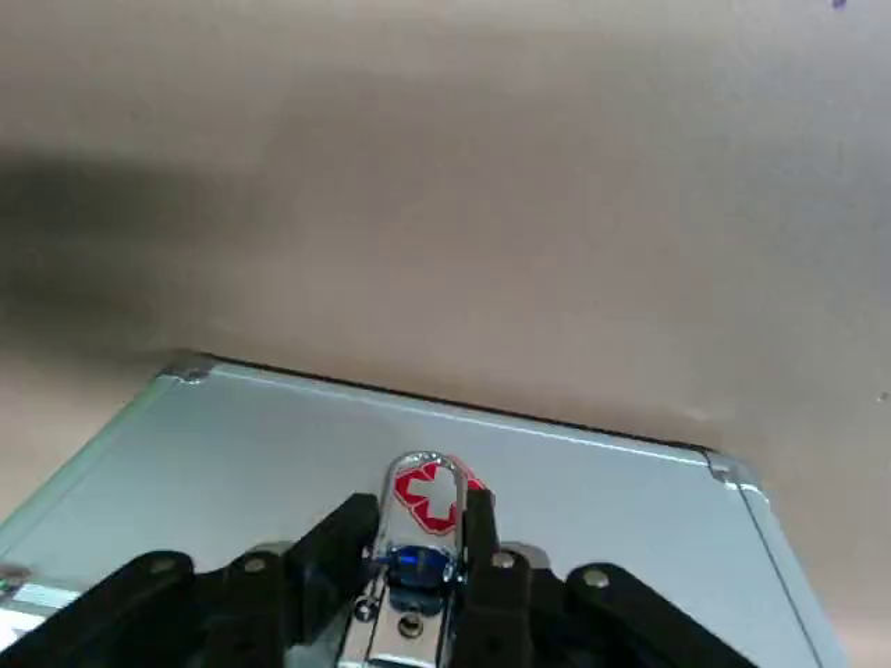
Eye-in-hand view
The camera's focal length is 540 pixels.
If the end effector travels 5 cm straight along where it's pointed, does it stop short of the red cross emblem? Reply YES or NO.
NO
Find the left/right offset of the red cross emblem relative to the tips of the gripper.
0.3 cm left
